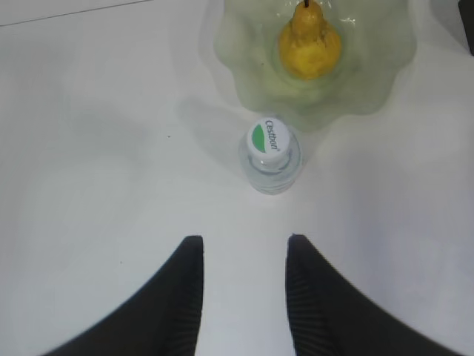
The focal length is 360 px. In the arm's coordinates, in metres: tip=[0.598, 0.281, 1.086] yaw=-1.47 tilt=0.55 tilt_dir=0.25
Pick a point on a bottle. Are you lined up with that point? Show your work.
Bottle: pixel (270, 156)
Spot straight below the gripper: (264, 240)
Error right in the image ≈ 0.008 m
Error up in the image ≈ 0.063 m
Image right, in the arm's axes = (cos(yaw), sin(yaw)) = (cos(-1.47), sin(-1.47)) = (0.101, -0.995)
Image up, in the arm's axes = (-sin(yaw), cos(yaw)) = (0.995, 0.101)
Move = error right · image right + error up · image up = 0.008 · (0.101, -0.995) + 0.063 · (0.995, 0.101) = (0.063, -0.002) m
Target = tip + move = (0.598, 0.281) + (0.063, -0.002) = (0.661, 0.279) m
Length of the move = √(0.063² + (-0.002)²) = 0.063 m
Lined up (within 0.02 m)? 0.063 ≥ 0.02, so no
